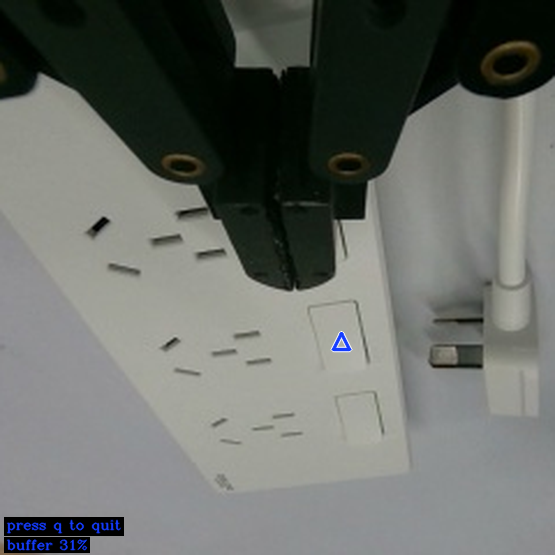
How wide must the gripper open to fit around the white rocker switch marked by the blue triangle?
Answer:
~0.013 m
